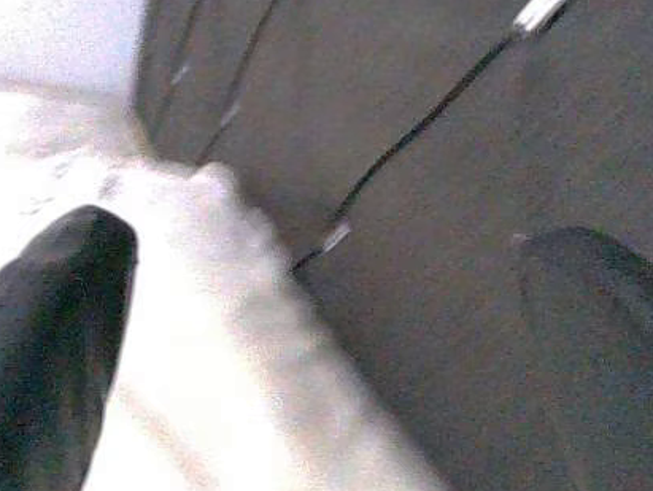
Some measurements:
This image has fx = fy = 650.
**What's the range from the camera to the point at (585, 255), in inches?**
3.5 inches

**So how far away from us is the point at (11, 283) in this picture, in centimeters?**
7.0 centimeters

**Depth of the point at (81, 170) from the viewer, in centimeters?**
43.5 centimeters

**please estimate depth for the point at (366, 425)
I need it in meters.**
0.364 meters

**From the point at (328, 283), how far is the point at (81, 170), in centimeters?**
18.7 centimeters

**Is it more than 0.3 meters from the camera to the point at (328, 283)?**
yes

